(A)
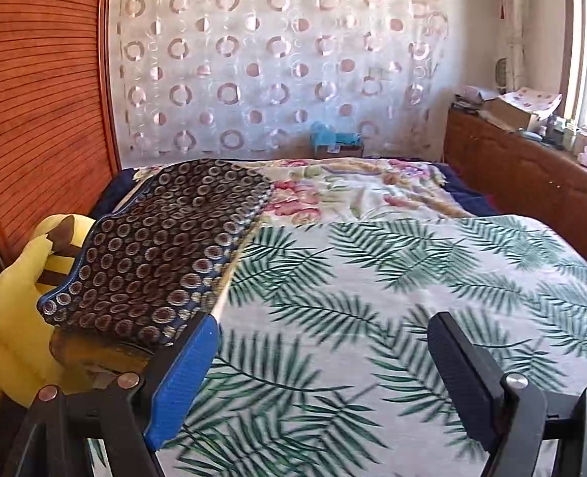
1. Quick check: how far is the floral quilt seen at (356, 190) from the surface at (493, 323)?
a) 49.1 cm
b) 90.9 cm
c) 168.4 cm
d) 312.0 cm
b)
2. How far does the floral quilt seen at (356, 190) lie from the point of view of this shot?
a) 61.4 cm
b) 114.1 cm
b)
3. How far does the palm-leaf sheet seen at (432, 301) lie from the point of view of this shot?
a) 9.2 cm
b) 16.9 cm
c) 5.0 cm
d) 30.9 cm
d)
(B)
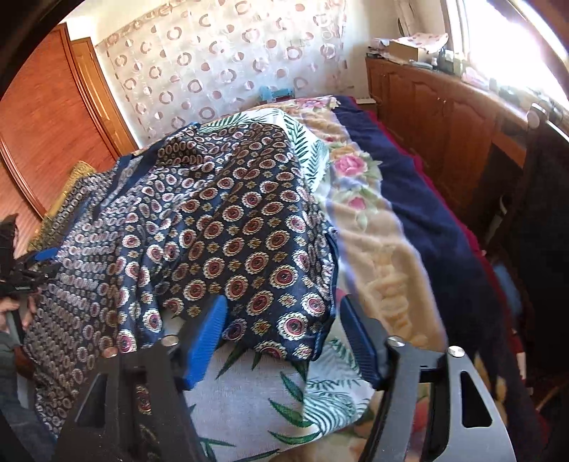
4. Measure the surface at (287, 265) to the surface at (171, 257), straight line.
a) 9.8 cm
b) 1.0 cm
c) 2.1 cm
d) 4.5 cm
a)
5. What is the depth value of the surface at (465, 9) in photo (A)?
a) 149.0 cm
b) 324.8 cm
a)
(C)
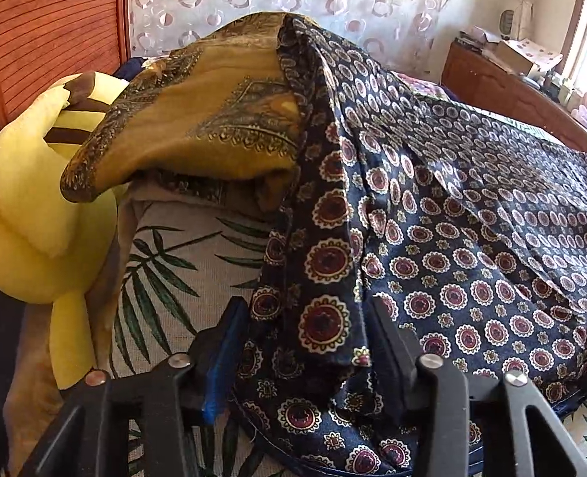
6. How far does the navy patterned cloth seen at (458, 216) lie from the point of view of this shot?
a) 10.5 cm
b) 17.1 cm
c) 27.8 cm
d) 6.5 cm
b)
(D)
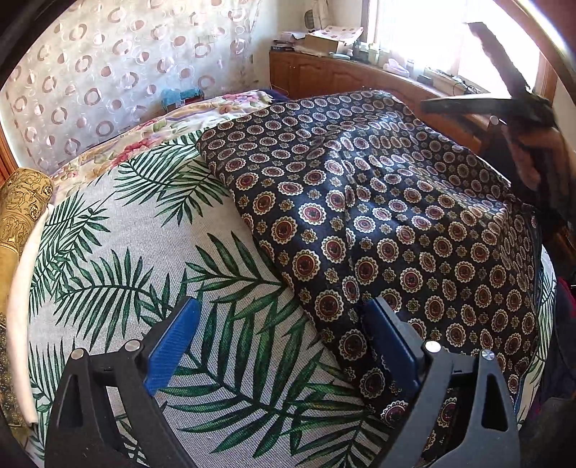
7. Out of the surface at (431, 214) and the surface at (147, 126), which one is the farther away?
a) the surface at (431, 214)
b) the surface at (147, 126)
b)
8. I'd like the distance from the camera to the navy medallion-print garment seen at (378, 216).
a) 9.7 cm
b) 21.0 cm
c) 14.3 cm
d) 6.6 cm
c)
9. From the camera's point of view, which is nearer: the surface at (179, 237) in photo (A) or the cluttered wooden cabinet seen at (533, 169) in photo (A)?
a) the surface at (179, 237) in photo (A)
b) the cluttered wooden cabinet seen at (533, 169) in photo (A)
a)
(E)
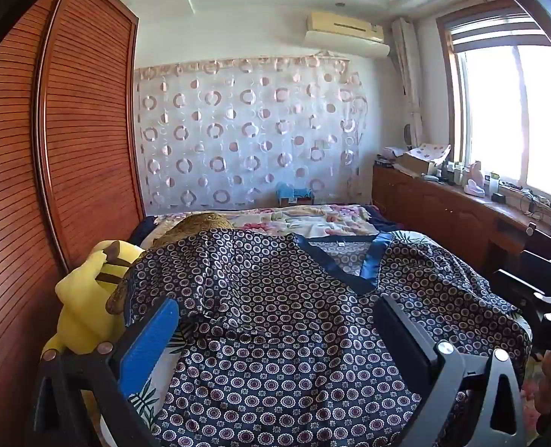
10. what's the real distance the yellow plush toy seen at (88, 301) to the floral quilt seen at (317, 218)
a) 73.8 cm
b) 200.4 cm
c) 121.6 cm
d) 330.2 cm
c)
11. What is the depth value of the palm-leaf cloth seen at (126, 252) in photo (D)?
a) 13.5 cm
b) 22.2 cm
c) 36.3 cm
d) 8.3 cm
a)
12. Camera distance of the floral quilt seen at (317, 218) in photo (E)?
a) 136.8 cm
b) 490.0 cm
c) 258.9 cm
a)
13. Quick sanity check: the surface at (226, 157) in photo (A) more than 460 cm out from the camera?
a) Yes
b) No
b)
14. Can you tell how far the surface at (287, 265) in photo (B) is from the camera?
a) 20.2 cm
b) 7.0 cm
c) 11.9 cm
c)
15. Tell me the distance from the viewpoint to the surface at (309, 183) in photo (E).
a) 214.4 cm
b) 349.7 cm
a)
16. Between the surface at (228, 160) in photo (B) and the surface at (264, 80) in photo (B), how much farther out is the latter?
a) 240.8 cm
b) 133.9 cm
b)
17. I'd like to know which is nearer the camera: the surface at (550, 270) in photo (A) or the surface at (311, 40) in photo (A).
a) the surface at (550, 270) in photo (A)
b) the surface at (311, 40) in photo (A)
a)
